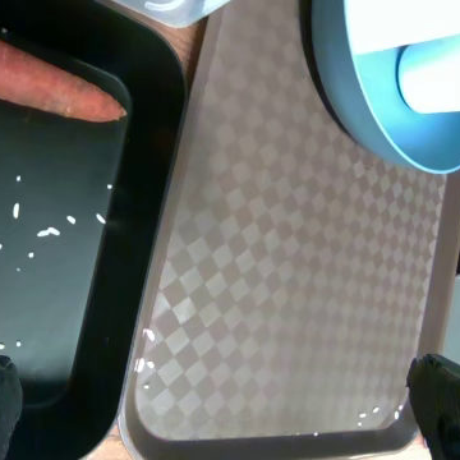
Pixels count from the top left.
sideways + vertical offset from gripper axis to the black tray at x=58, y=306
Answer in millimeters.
left by 72 millimetres / down by 45 millimetres

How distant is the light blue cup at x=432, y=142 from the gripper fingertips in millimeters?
309 millimetres

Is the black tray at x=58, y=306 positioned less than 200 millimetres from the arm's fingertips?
yes

